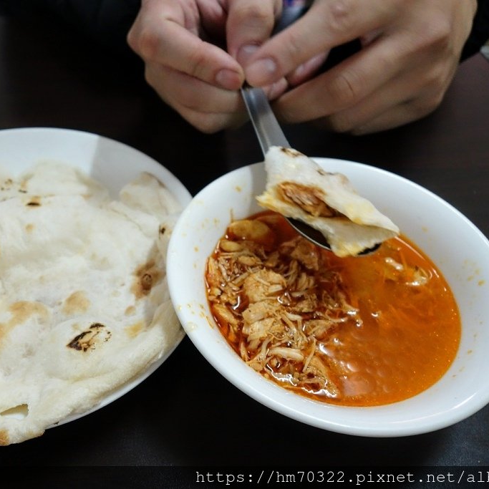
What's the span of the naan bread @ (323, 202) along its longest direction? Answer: 2.4 inches
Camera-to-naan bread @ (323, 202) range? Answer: 10.8 inches
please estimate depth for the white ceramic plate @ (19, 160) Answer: 14.5 inches
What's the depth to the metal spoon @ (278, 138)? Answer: 12.5 inches
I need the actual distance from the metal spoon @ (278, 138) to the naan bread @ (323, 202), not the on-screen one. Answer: 2.3 inches
